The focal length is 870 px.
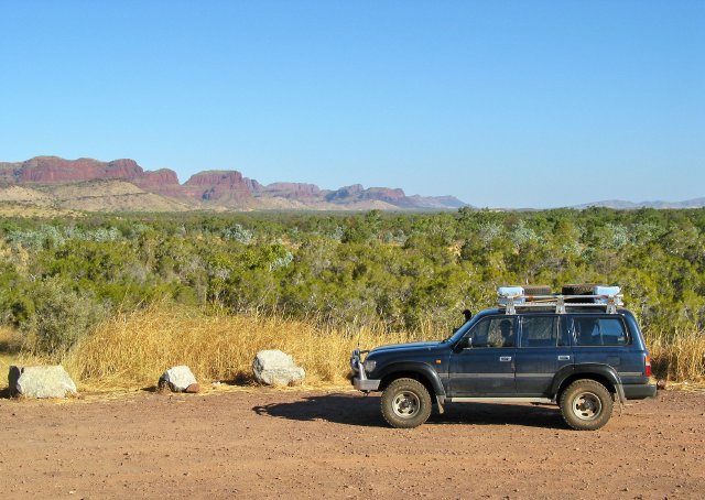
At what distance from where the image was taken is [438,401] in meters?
10.5

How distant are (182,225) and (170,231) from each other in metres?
11.4

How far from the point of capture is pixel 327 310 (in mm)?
21656

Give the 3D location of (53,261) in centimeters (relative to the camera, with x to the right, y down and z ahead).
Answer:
(-917, 35, 2673)

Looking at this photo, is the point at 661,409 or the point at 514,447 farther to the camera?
the point at 661,409

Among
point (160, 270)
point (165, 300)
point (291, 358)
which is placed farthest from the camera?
point (160, 270)

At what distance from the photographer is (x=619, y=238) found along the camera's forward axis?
46.9 meters

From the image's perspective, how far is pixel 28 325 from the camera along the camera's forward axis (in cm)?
1908

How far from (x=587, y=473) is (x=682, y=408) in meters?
3.81

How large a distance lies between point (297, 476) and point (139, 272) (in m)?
19.3

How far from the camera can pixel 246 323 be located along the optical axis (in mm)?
15125

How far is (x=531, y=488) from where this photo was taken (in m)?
7.88

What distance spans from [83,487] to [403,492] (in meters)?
2.96

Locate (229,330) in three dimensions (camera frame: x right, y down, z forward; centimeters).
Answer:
(-207, 136, 1466)

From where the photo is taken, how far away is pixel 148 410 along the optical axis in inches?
456

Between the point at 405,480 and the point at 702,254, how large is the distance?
78.4ft

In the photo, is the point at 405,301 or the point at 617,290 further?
the point at 405,301

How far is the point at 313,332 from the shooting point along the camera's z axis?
15.8 metres

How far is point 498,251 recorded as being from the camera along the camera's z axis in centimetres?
2988

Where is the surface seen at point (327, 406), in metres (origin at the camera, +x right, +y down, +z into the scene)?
(-0.34, 2.14, 11.88)

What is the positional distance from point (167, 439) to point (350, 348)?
499 cm

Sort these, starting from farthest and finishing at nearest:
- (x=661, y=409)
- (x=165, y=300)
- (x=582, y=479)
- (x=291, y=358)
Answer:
1. (x=165, y=300)
2. (x=291, y=358)
3. (x=661, y=409)
4. (x=582, y=479)

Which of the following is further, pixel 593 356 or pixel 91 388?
pixel 91 388
